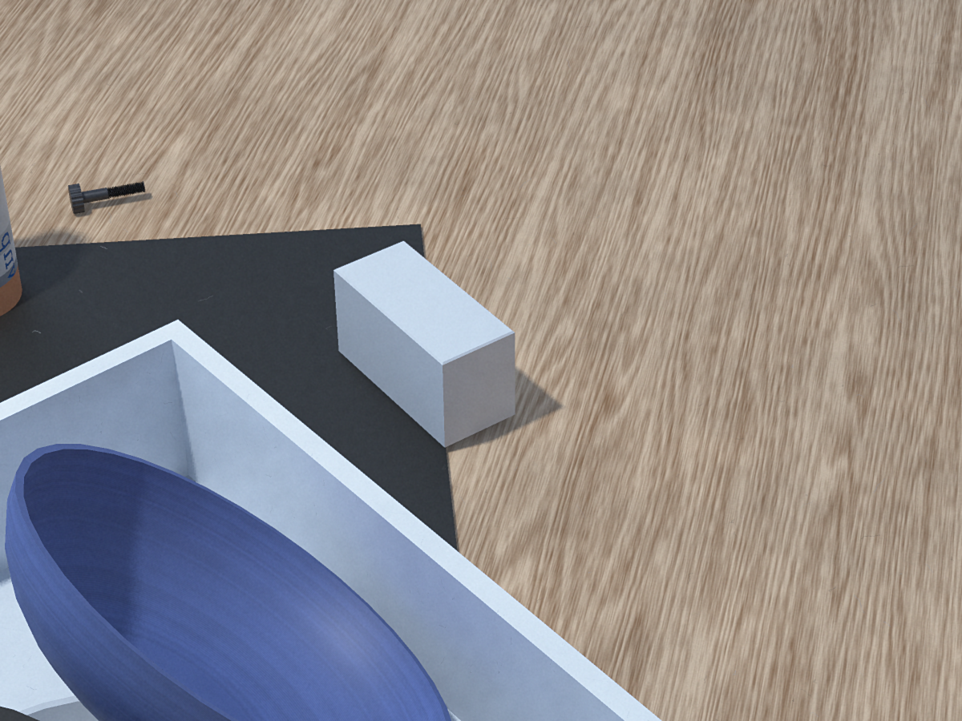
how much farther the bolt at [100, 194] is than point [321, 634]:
0.278 m
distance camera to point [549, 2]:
1.240 m
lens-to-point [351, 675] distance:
0.787 m
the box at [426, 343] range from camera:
0.913 m
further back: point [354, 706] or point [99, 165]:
Point [99, 165]
